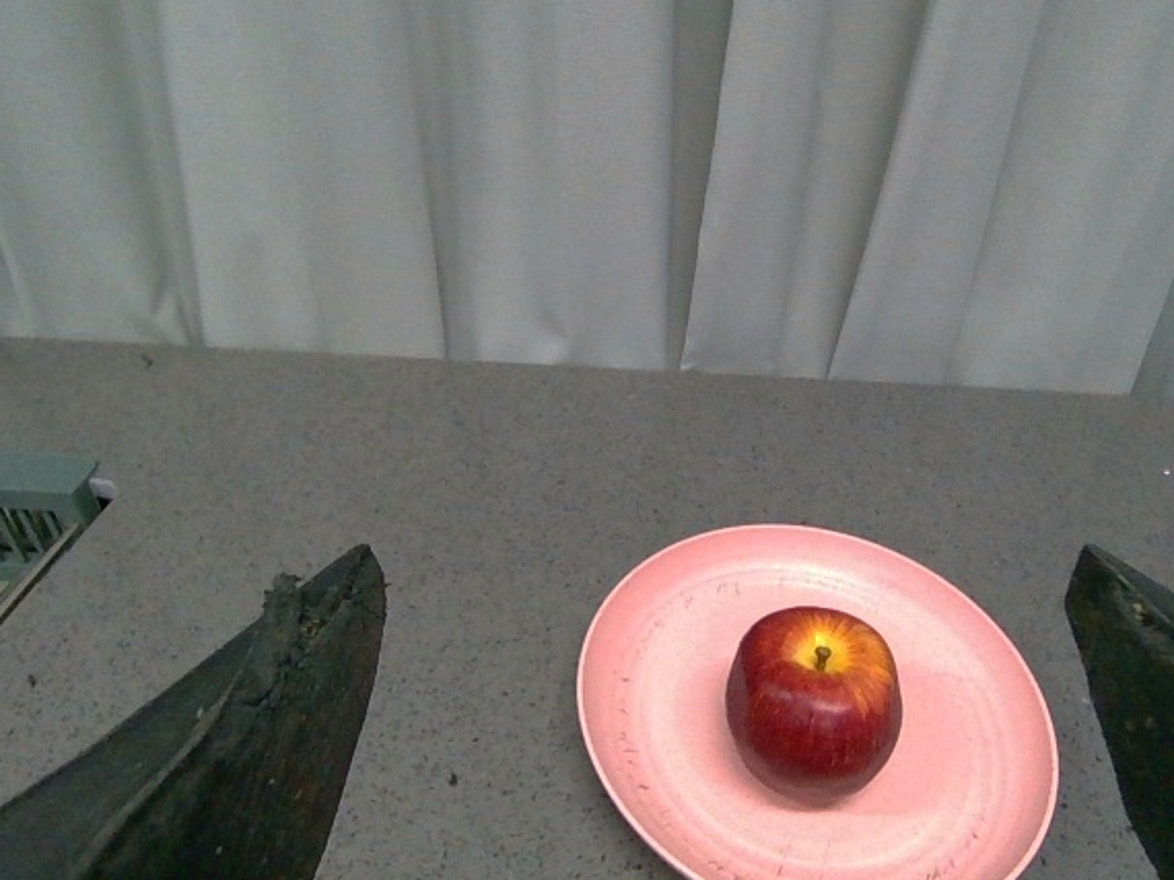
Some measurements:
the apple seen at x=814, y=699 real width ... 7.4 centimetres.
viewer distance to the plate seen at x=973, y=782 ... 38.4 centimetres.
